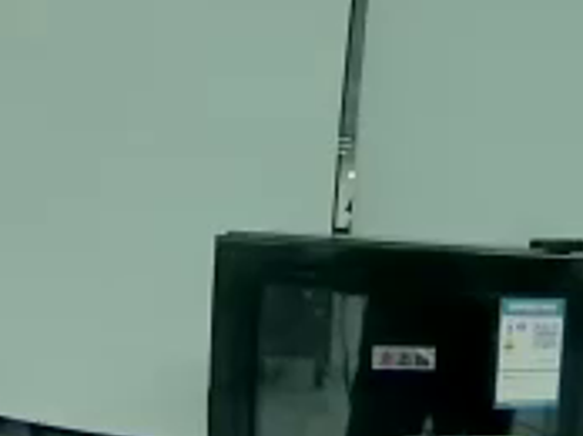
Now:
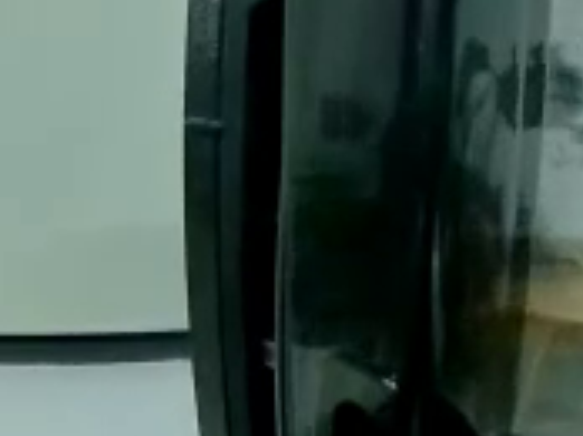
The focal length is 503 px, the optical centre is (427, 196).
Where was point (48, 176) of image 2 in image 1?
[162, 315]
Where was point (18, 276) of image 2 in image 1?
[132, 390]
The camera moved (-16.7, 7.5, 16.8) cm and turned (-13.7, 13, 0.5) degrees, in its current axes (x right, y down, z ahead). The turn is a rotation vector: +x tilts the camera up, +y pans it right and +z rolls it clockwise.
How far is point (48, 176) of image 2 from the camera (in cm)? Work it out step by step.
Match in image 1: (162, 315)
Lens distortion: too large to triangulate
Depth by eye ≈ 79.3 cm
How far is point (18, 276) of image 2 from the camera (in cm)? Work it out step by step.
Match in image 1: (132, 390)
Lens distortion: too large to triangulate
Depth by eye ≈ 79.5 cm
